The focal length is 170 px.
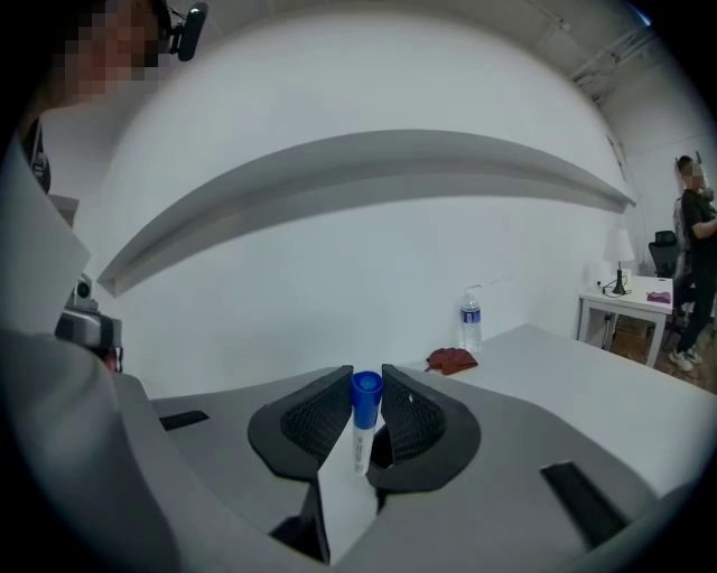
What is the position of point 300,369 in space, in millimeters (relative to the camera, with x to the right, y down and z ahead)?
(-217, 316, 558)

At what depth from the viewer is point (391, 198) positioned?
1.645ft

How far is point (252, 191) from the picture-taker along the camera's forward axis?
48.4 cm

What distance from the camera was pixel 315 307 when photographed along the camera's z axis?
53.6 cm

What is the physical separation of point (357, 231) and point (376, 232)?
0.06 m

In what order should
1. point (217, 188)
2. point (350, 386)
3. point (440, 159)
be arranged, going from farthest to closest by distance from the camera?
point (440, 159)
point (217, 188)
point (350, 386)

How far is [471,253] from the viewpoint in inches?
20.58

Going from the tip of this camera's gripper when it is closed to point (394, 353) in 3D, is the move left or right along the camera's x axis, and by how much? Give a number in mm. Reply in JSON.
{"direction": "right", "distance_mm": 126}

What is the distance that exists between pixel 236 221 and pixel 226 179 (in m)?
0.16

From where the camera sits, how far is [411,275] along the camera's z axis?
529 mm

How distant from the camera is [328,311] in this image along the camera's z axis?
538mm

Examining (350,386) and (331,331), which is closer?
(350,386)

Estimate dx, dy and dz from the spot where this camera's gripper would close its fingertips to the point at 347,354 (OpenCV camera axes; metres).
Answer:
(-0.037, 0.191, 0.447)

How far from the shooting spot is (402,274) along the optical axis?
0.53 m

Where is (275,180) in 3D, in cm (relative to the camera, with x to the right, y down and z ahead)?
(-27.4, -33.0, 46.1)

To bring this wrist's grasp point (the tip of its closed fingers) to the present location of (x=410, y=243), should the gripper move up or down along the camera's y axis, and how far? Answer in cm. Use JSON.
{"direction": "up", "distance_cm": 18.0}

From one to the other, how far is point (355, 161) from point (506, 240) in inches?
24.19

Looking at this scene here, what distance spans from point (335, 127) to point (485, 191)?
0.55 m

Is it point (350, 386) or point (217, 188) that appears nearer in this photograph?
point (350, 386)

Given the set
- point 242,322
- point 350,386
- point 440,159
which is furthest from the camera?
point 242,322

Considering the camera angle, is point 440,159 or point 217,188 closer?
point 217,188

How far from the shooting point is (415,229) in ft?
1.68

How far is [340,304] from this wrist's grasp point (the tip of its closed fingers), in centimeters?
43.4

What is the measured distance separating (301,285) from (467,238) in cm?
58.1

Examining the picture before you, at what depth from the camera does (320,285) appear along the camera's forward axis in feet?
1.74

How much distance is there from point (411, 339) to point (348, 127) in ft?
2.15

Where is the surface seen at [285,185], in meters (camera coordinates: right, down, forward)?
(-0.251, -0.327, 0.490)
